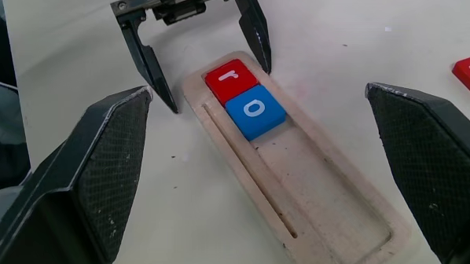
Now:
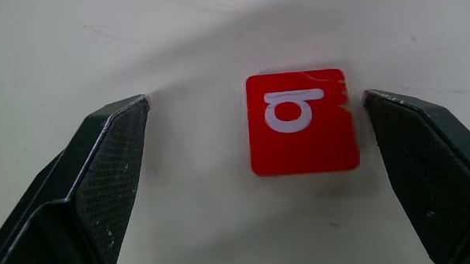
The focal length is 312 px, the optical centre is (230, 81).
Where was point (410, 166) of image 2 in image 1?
on the gripper
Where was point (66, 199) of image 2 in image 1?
on the gripper
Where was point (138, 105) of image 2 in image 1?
on the gripper
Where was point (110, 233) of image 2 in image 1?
on the gripper
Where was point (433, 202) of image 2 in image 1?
on the gripper
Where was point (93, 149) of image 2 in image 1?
on the gripper
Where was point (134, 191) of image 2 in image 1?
on the gripper
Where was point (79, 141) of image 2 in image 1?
on the gripper
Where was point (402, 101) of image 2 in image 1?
on the gripper
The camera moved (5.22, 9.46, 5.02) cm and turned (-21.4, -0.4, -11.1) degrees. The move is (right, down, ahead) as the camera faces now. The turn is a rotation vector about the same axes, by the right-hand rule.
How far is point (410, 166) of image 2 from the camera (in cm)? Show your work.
Match in image 1: it moves with the camera, so can't triangulate
Depth by eye ≈ 7.4 cm
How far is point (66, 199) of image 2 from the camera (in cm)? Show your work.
Match in image 1: it moves with the camera, so can't triangulate
Depth by eye ≈ 5.5 cm
